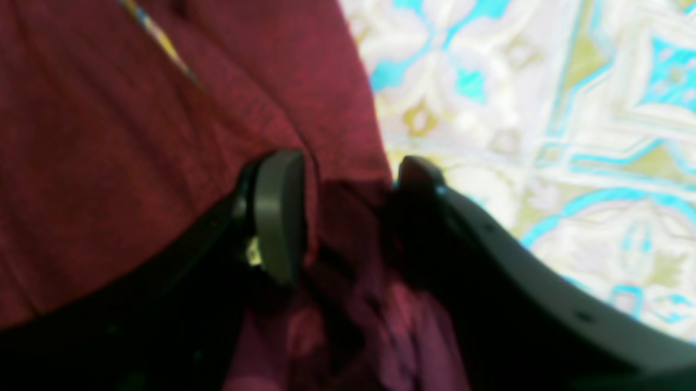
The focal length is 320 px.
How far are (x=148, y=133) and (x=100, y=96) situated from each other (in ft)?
0.077

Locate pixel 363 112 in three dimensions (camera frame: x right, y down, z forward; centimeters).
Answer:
(0.6, -3.0, 11.4)

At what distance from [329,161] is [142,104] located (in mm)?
76

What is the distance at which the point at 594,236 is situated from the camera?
0.124 metres

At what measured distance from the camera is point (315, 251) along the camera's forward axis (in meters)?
0.116

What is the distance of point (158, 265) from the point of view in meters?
0.066

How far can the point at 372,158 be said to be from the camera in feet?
0.373

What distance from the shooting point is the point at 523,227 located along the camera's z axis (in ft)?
0.413

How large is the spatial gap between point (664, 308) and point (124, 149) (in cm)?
22.2

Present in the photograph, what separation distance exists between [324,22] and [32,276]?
0.158m

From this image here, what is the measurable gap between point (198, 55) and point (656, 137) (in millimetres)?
174

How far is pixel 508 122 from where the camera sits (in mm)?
123

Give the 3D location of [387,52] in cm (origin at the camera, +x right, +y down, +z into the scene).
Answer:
(1.6, -5.6, 12.4)

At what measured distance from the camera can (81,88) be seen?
121 millimetres

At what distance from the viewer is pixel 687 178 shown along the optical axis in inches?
4.73

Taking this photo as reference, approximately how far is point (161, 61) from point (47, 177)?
0.068 metres

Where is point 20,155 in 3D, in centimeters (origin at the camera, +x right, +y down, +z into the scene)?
(-13.3, -1.6, 12.6)

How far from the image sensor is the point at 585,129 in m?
0.121
